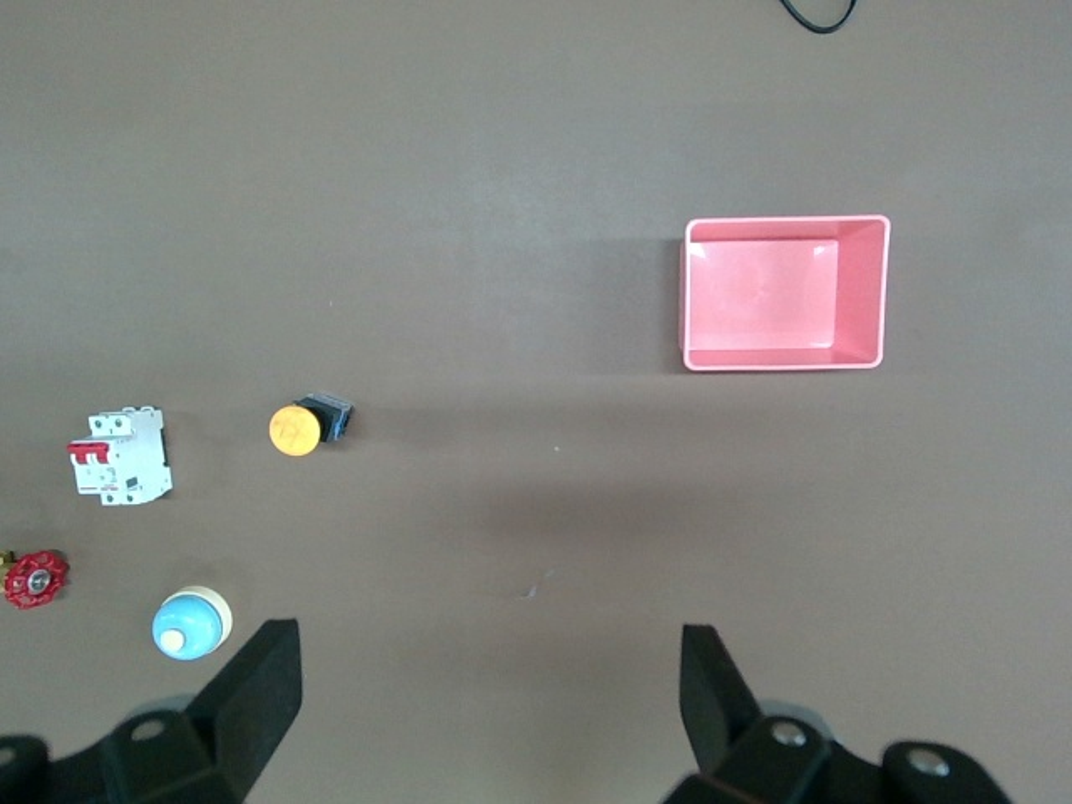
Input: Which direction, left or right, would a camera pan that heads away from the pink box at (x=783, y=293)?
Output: left
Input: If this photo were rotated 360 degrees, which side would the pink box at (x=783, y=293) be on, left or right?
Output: right
